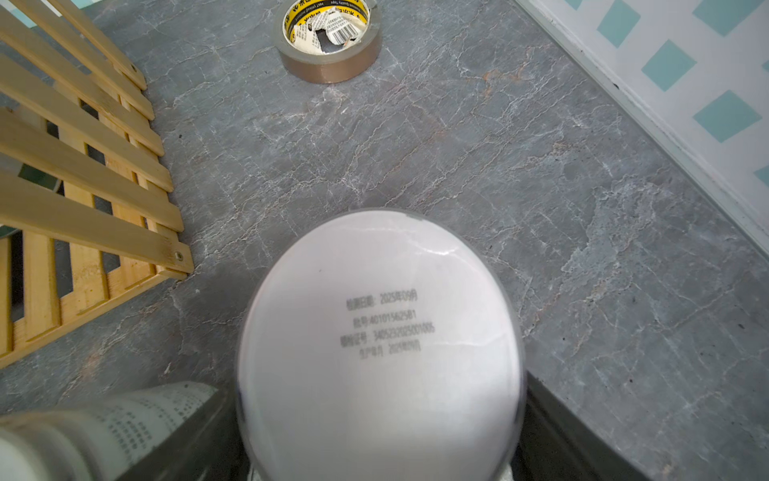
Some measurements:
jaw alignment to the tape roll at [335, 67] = left 41 mm / up 104 mm
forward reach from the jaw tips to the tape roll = 210 mm
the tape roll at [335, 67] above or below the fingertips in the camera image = above
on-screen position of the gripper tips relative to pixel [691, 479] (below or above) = above
